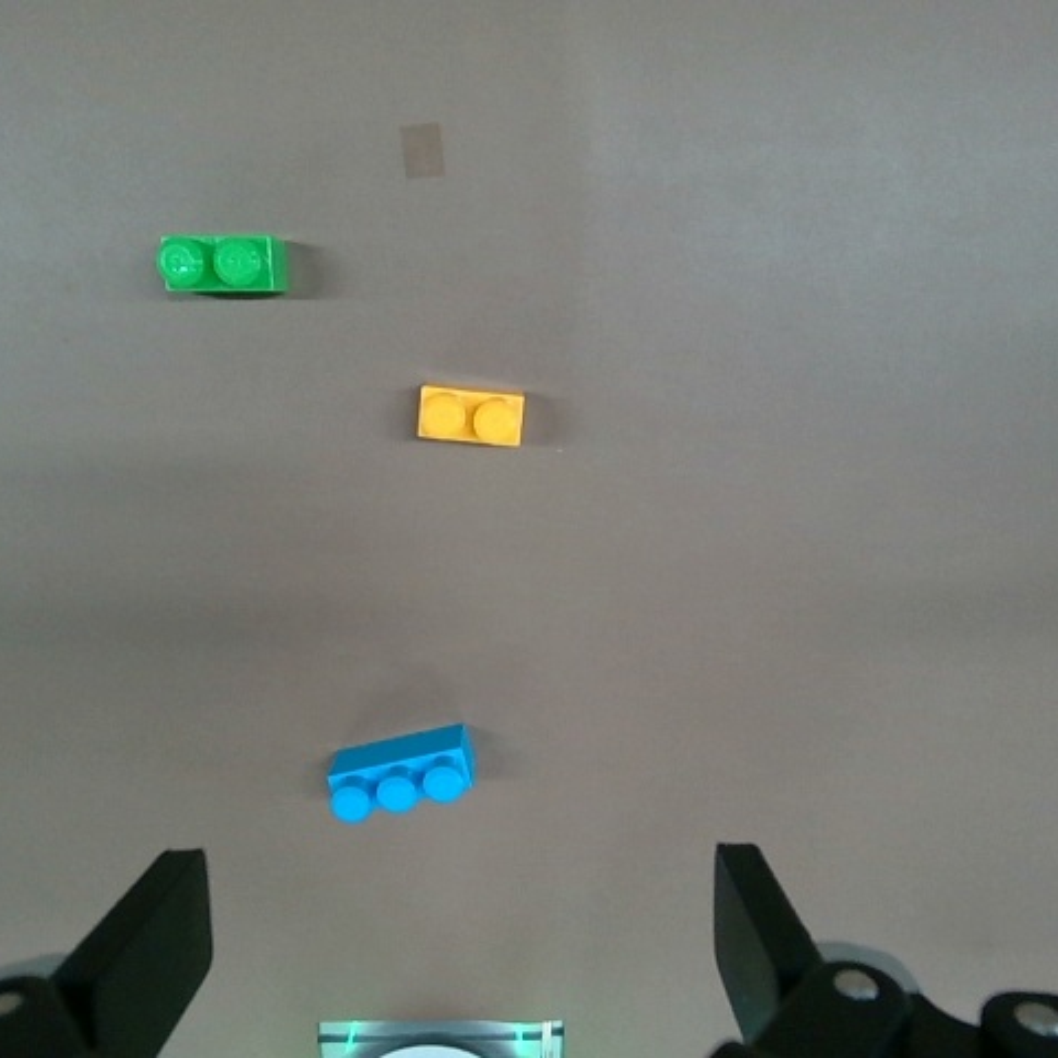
Put a dot at the midpoint of the green brick at (192, 263) and the block at (393, 772): is the green brick at (192, 263) to the dot's left or right? Return JSON.
=> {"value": "left"}
If the block at (393, 772) and the green brick at (192, 263) were packed into a tray keeping their left-to-right order from the photo, which end would the green brick at (192, 263) go in, right or left? Return JSON.
=> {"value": "left"}
Which has less clearance from the photo's bottom edge, the green brick at (192, 263) or the block at (393, 772)? Return JSON.
=> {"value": "the block"}
